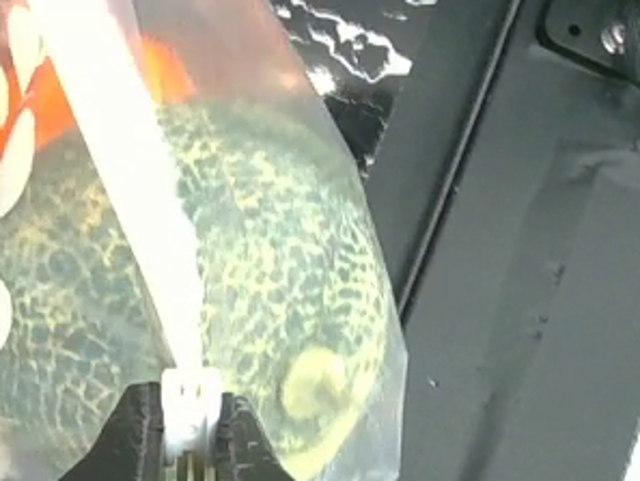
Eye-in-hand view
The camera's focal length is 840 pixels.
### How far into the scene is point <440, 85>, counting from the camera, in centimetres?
approx. 42.5 cm

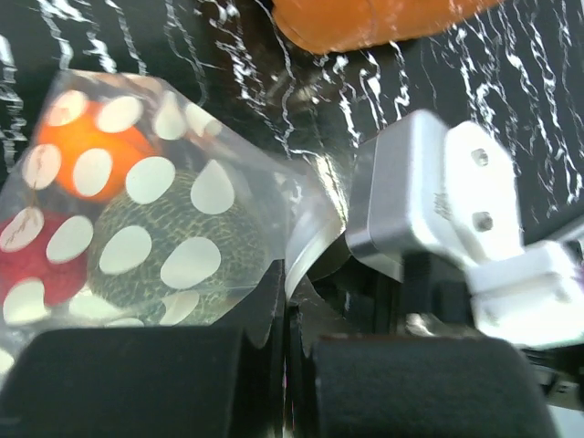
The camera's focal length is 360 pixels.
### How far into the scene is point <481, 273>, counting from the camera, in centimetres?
approx. 8.5 cm

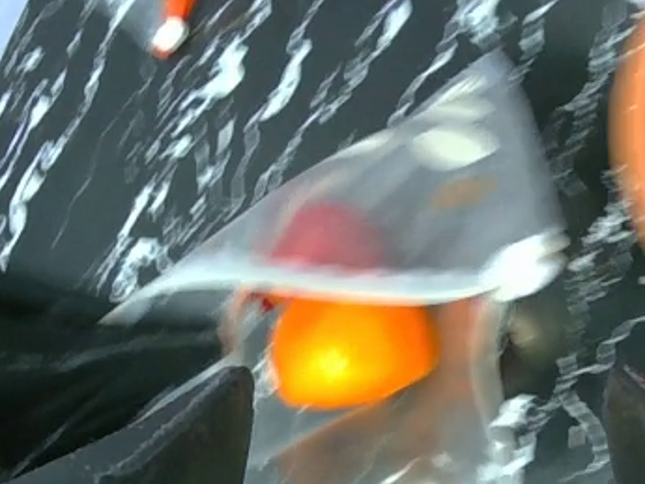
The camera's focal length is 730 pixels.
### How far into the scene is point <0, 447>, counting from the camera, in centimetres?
approx. 21.2 cm

